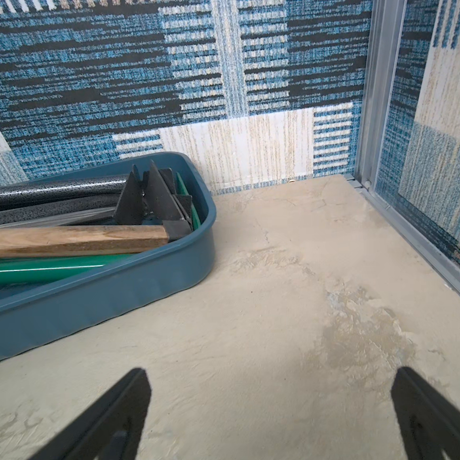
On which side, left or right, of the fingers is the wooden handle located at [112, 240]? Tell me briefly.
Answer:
Easy: left.
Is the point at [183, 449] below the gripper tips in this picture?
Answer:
Yes.
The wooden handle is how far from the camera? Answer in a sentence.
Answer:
The depth is 26.7 cm.
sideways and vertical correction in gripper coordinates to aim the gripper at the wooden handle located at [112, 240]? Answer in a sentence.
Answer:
The gripper should go 16.0 cm to the left and 3.6 cm down.
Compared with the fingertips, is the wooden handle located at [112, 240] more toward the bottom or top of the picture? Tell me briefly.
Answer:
The wooden handle located at [112, 240] is closer to the top edge than the fingertips.
